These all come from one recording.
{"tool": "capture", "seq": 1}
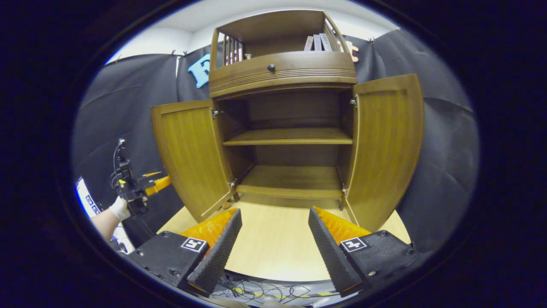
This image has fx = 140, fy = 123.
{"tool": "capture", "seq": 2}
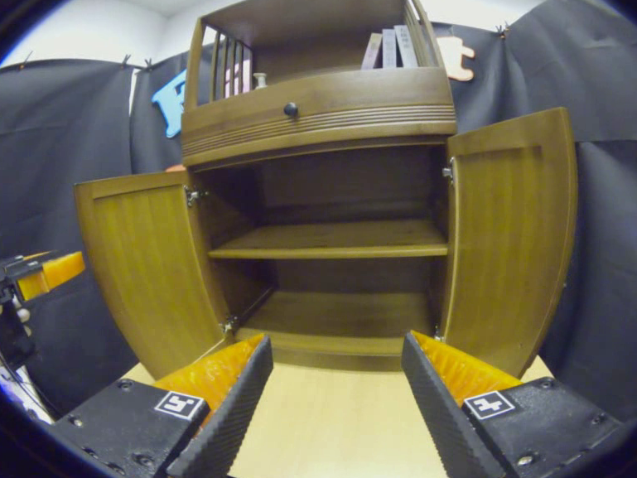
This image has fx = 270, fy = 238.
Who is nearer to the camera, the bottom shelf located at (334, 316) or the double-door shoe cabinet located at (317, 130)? It's the double-door shoe cabinet.
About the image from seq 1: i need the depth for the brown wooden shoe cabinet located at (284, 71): It's about 370 millimetres away.
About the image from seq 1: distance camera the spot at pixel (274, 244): Maybe 429 millimetres.
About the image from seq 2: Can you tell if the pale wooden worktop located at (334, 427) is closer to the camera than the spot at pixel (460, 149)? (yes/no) no
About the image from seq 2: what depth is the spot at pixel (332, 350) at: It's 570 millimetres away.
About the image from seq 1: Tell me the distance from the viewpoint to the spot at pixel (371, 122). Close to 292 millimetres.
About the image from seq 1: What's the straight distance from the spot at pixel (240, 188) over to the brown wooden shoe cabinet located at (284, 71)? Just about 618 millimetres.
